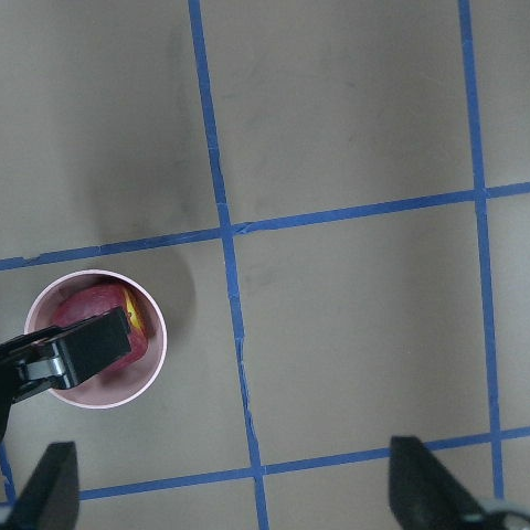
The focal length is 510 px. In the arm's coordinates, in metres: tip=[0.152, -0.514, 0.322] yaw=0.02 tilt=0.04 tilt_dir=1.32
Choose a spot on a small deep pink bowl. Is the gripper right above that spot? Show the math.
Small deep pink bowl: pixel (107, 391)
Going straight down, the gripper lands at: (204, 307)
Error right in the picture ≈ -0.086 m
Error up in the picture ≈ -0.067 m
Picture right, in the arm's axes = (cos(yaw), sin(yaw)) = (cos(0.02), sin(0.02)) = (1.000, 0.020)
Picture up, in the arm's axes = (-sin(yaw), cos(yaw)) = (-0.020, 1.000)
Move = error right × picture right + error up × picture up = -0.086 × (1.000, 0.020) + (-0.067) × (-0.020, 1.000) = (-0.085, -0.069) m
Target = tip + move = (0.152, -0.514) + (-0.085, -0.069) = (0.067, -0.583) m
Distance to move = √((-0.085)² + (-0.069)²) = 0.109 m
Lined up (within 0.02 m)? 0.109 ≥ 0.02, so no
